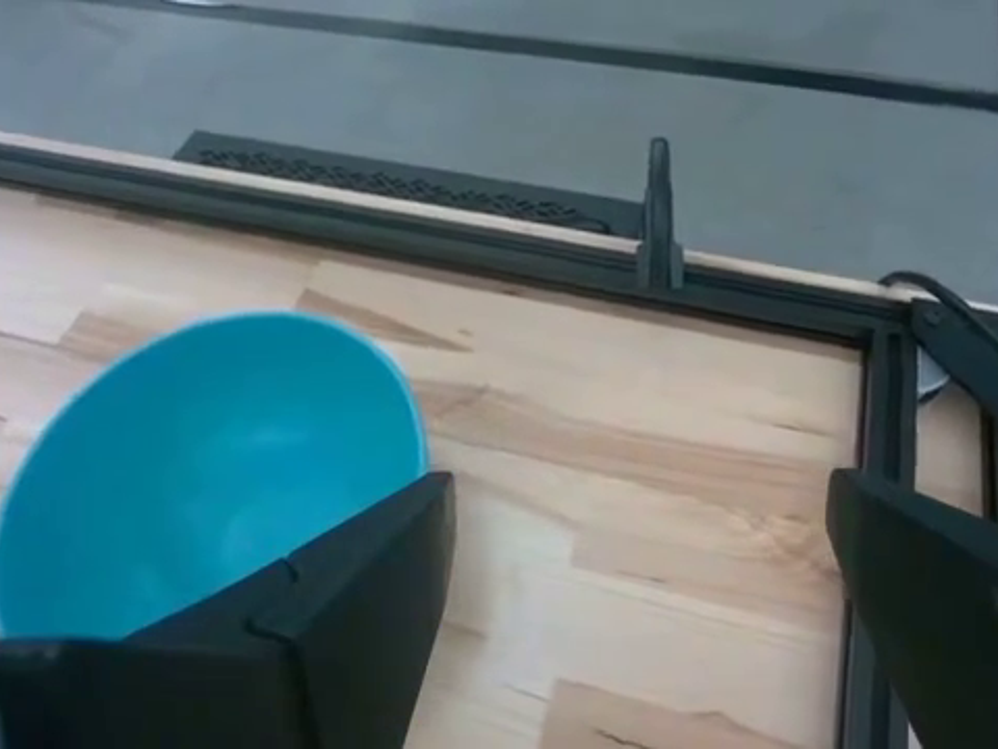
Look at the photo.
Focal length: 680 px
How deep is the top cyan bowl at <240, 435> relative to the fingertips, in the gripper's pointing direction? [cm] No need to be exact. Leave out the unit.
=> 17
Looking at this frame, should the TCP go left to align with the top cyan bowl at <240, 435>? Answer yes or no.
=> Yes
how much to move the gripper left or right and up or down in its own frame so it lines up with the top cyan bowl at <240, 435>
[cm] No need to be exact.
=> 16 to the left / 7 down
